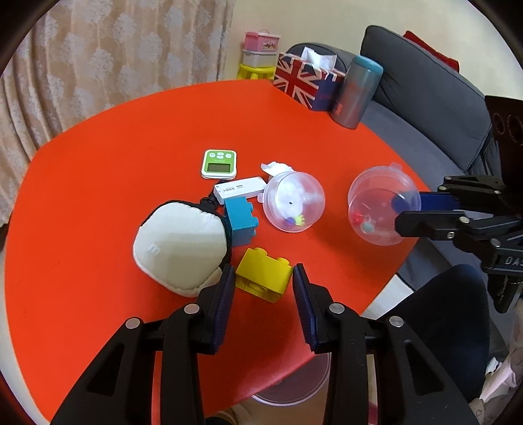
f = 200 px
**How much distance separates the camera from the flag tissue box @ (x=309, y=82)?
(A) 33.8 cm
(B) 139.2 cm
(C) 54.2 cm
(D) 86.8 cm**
(A)

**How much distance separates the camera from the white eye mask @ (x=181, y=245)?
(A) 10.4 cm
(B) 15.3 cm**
(B)

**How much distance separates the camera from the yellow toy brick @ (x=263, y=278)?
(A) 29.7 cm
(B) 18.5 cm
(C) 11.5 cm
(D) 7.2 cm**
(C)

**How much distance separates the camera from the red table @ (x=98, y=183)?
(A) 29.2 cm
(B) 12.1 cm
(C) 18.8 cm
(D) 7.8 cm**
(C)

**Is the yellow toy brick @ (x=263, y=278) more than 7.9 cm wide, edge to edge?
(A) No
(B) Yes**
(A)

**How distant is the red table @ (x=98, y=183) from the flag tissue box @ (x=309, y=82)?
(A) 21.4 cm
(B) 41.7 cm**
(B)

